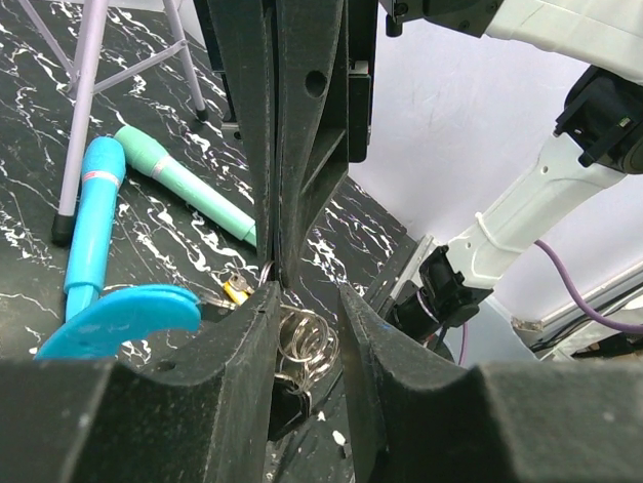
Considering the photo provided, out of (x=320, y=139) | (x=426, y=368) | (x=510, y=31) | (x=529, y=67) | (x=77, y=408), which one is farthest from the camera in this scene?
(x=529, y=67)

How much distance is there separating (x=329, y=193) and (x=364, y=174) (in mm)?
656

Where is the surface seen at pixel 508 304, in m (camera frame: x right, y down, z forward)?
(0.385, 0.129, 0.833)

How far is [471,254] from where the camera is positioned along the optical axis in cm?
48.3

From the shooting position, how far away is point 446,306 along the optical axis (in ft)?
1.73

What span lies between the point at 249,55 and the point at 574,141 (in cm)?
36.3

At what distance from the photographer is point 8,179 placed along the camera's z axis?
402 millimetres

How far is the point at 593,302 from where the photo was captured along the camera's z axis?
735 millimetres

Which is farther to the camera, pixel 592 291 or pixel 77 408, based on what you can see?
pixel 592 291

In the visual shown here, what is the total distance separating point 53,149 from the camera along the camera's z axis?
1.505 feet

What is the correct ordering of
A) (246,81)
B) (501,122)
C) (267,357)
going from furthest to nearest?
(501,122) > (246,81) > (267,357)

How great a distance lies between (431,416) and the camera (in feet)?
0.15

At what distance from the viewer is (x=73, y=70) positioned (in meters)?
0.47

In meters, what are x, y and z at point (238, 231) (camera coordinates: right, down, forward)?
(-0.107, -0.013, 0.515)

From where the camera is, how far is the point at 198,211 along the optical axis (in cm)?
52.4

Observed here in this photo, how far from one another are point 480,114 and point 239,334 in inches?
28.51

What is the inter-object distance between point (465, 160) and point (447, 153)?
0.03 metres

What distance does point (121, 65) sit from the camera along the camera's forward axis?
643 millimetres

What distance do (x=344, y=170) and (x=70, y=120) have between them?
463mm

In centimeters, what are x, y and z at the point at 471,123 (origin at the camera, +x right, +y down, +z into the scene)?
(26.6, -21.0, 71.8)

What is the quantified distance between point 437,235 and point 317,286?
382 mm

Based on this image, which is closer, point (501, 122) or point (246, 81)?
point (246, 81)

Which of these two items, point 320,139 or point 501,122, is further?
point 501,122
